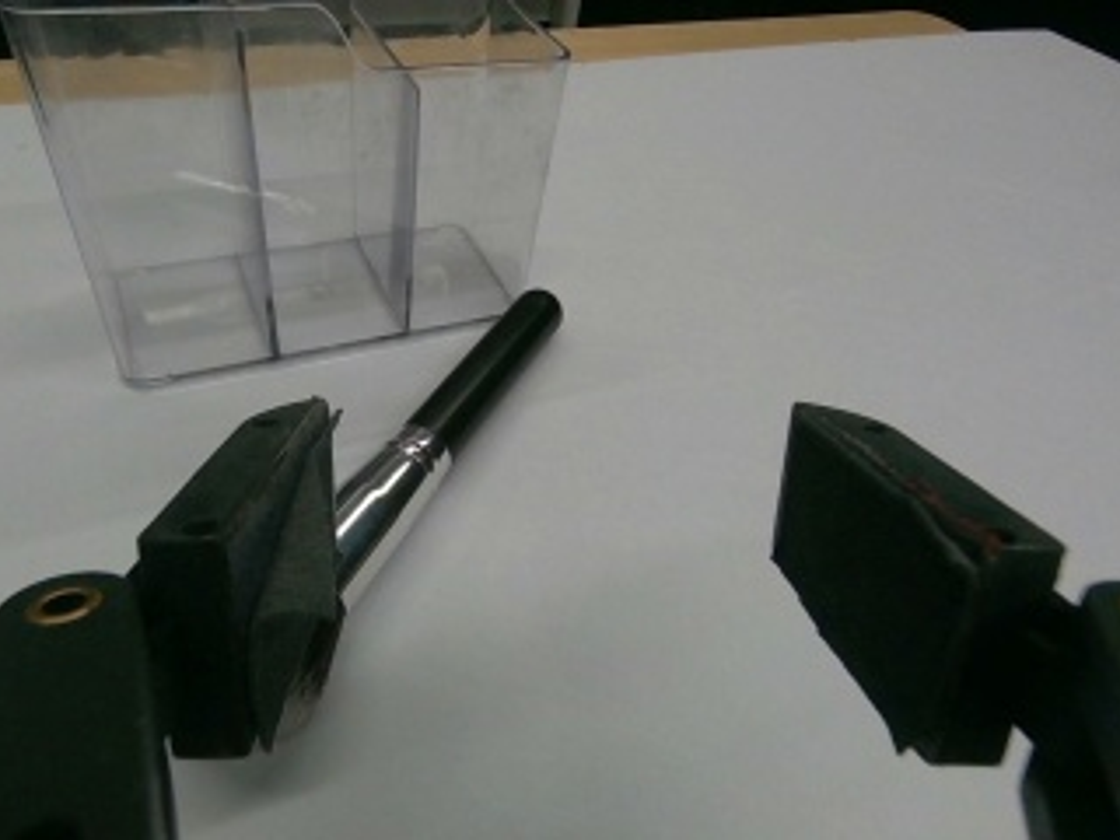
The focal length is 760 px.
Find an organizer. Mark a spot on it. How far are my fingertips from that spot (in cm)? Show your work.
Where the fingertips would meet: at (548, 470), depth ≈ 11.4 cm
Organizer: at (299, 145), depth ≈ 18.1 cm
Forward = object depth - fingertip depth = 18.1 - 11.4 = 6.7 cm
Right of the fingertips ≈ -5.4 cm
Down from the fingertips ≈ -7.3 cm
Distance = sqrt(forward^2 + right^2 + down^2) = sqrt(6.7^2 + (-5.4)^2 + (-7.3)^2) = 11.3 cm
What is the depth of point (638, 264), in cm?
28.6
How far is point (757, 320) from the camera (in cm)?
27.0
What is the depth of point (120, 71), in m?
0.15
